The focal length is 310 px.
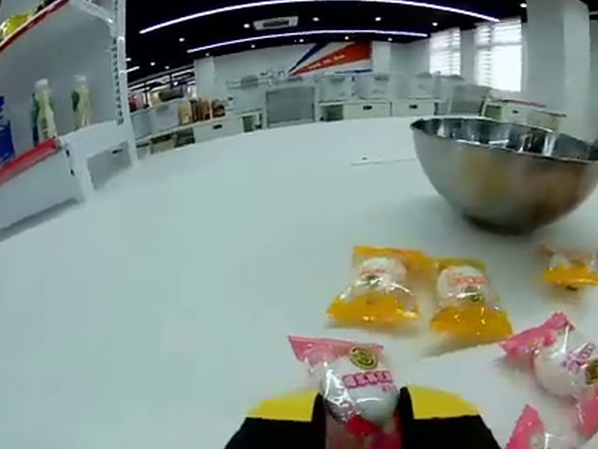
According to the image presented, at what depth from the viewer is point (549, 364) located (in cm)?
9.5

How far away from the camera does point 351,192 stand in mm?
367

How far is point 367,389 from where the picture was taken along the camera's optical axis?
0.097m

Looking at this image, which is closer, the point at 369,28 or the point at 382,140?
the point at 382,140

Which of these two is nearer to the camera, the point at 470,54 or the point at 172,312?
the point at 172,312

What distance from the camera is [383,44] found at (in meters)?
5.909

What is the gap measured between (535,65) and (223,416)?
15.503 ft

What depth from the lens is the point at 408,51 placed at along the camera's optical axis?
229.00 inches

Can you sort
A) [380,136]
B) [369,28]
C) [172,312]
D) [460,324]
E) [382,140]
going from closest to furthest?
1. [460,324]
2. [172,312]
3. [382,140]
4. [380,136]
5. [369,28]

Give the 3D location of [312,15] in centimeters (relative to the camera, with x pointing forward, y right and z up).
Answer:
(536.6, 4.2, 442.3)

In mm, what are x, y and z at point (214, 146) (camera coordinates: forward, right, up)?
(858, -255, 227)

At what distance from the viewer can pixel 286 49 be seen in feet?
20.632

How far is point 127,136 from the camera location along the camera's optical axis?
2.866ft

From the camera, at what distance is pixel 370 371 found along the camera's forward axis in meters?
0.105

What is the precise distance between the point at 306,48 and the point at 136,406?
737.9cm

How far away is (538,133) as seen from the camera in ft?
0.851

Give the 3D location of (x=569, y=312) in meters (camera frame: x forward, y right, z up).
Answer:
(0.132, 0.172, -0.056)

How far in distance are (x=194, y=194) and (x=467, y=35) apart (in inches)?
262.49

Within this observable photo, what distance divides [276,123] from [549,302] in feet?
7.543

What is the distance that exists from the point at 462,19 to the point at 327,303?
6.883m

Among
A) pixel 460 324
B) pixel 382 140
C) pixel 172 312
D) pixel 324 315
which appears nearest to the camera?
pixel 460 324

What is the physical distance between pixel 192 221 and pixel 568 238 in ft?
1.344

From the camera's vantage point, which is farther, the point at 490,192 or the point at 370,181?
the point at 370,181
